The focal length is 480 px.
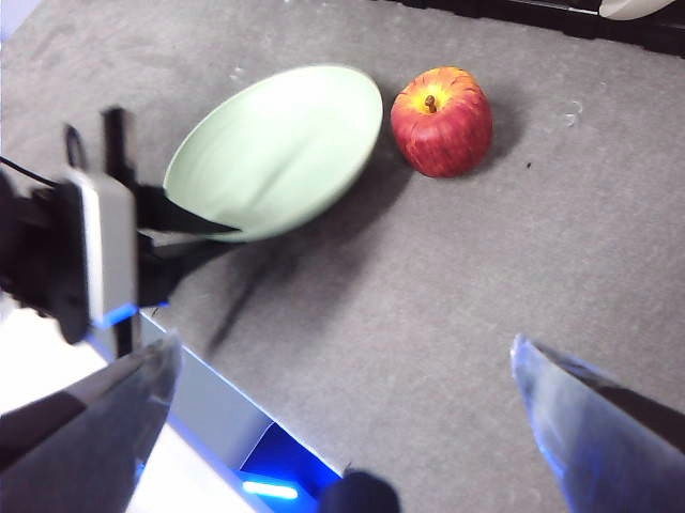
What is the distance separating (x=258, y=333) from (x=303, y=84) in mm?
222

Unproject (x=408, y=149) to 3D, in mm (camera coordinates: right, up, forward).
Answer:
(40, 74, 337)

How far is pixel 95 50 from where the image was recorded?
0.615 metres

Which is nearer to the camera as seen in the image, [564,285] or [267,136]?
[564,285]

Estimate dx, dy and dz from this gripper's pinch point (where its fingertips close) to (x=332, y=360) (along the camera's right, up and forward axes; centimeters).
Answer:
(-1.4, -5.1, 21.8)

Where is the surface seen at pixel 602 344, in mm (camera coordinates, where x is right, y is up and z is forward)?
(153, -55, 296)

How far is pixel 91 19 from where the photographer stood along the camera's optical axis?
65.0cm

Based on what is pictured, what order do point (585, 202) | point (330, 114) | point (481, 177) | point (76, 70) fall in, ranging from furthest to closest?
point (76, 70)
point (330, 114)
point (481, 177)
point (585, 202)

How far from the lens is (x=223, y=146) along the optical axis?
17.15 inches

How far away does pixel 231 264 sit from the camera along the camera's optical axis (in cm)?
41.5

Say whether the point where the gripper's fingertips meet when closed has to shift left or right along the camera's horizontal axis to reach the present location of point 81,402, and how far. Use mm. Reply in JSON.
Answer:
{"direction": "left", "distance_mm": 50}

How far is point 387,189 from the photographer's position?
389mm

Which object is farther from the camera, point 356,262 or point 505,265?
point 356,262

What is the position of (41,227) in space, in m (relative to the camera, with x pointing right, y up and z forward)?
(-0.164, 0.015, 0.257)

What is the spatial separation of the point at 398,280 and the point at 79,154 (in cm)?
23.3

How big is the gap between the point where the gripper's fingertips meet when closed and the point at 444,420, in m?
0.204

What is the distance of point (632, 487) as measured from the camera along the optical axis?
3.37 inches

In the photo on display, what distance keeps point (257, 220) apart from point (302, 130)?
0.315 ft

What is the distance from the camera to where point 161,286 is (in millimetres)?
302

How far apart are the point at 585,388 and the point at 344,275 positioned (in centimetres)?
27.9

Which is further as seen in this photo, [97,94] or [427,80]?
[97,94]

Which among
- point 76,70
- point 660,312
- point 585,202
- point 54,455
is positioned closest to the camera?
point 54,455

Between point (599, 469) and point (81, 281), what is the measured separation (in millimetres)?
249

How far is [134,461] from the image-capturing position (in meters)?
0.102

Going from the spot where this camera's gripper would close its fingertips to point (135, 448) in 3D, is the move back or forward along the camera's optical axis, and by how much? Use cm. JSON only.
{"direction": "back", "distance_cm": 3.1}

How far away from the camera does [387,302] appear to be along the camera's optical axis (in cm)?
35.3

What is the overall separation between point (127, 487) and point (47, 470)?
28mm
